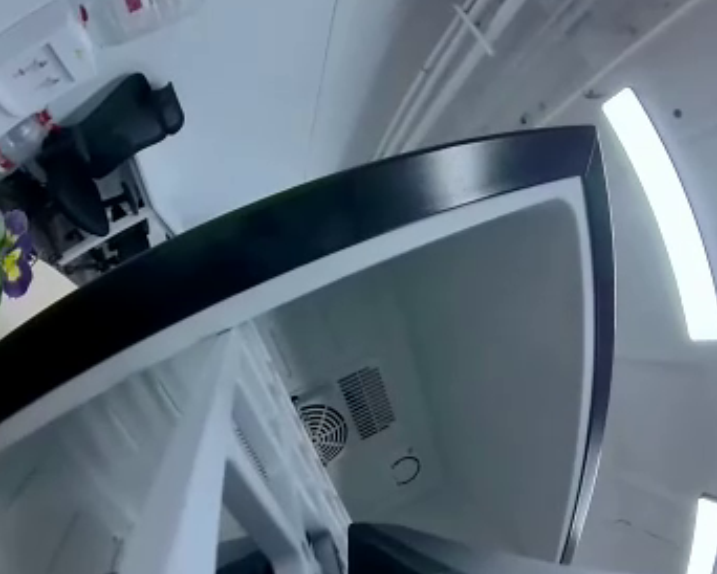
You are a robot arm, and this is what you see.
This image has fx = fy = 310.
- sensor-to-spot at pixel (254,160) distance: 286.5 cm
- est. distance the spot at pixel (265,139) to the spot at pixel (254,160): 25.6 cm
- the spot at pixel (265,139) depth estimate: 268.8 cm
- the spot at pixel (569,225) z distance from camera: 13.5 cm
